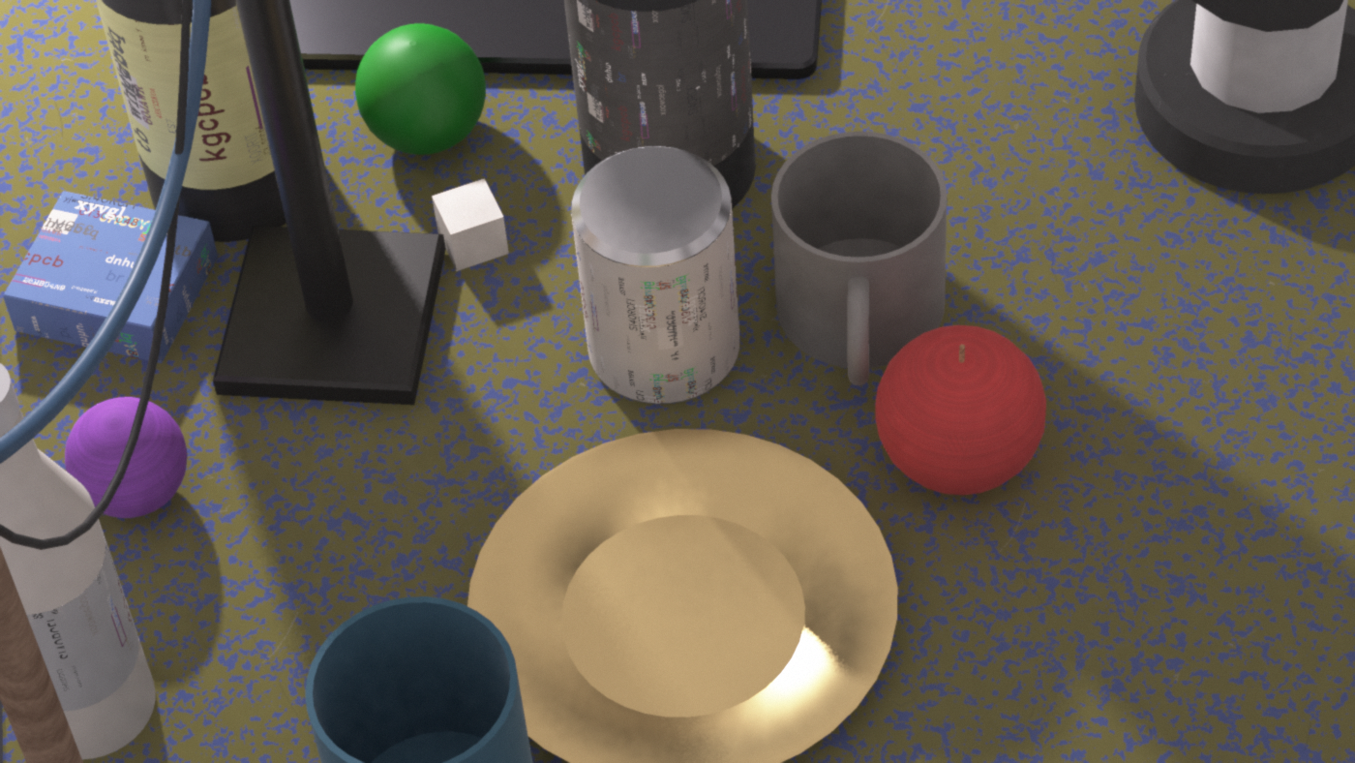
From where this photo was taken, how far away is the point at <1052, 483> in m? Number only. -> 1.47
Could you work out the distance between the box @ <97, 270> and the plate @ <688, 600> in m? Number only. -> 0.35
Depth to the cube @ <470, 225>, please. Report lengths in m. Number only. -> 1.55
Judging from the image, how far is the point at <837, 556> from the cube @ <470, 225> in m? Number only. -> 0.26
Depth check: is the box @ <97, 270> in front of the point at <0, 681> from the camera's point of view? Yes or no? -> no
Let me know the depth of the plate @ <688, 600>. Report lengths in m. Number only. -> 1.43
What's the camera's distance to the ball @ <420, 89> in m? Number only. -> 1.57
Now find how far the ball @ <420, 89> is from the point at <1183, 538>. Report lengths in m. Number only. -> 0.44
